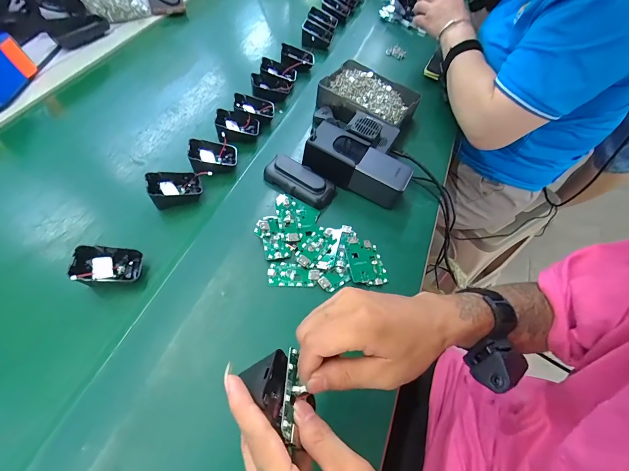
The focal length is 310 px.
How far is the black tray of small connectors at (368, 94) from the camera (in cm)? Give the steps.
Edge pixels: (321, 79), (411, 120)
Actual size ≈ 17.9 cm
Apparent size = sqrt((411 - 321)^2 + (120 - 79)^2) = 99 px
Depth = focal length * actual size / apparent size = 310 * 17.9 / 99 = 56.1 cm
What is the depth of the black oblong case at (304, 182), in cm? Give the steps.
Edge pixels: (268, 164), (331, 202)
Actual size ≈ 10.9 cm
Apparent size = sqrt((331 - 268)^2 + (202 - 164)^2) = 74 px
Depth = focal length * actual size / apparent size = 310 * 10.9 / 74 = 45.7 cm
